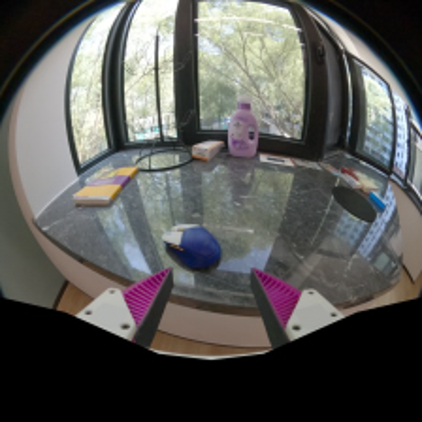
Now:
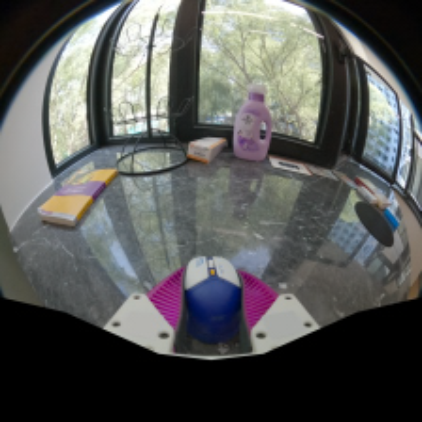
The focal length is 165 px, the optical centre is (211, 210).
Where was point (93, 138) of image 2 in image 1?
[111, 143]
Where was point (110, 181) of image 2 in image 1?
[133, 175]
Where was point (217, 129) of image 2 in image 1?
[215, 133]
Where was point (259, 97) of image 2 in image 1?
[246, 106]
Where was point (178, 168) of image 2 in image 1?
[185, 165]
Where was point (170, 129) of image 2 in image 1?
[177, 134]
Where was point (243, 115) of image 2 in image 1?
[234, 122]
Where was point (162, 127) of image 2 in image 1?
[171, 131]
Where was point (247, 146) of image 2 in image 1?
[239, 146]
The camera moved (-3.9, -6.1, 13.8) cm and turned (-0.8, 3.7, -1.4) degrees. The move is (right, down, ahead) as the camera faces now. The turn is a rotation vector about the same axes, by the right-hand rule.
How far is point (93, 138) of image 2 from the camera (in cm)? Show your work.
Same point in image 1: (111, 143)
Lens distortion: too large to triangulate
Depth ~ 63.6 cm
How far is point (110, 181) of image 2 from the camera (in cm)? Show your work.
Same point in image 1: (133, 175)
Lens distortion: too large to triangulate
Depth ~ 38.7 cm
